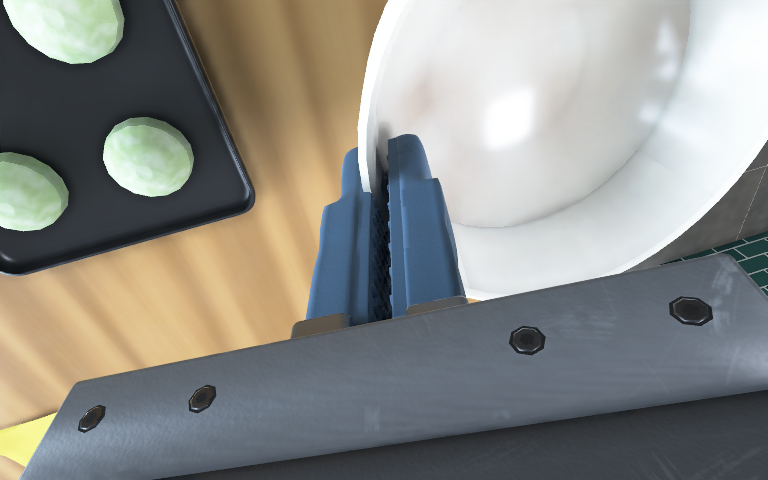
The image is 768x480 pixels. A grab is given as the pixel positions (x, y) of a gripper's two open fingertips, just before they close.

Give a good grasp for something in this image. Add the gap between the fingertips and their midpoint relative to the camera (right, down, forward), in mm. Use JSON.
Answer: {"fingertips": [[87, 128], [207, 171]], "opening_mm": 70, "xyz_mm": [-146, -55, 281]}

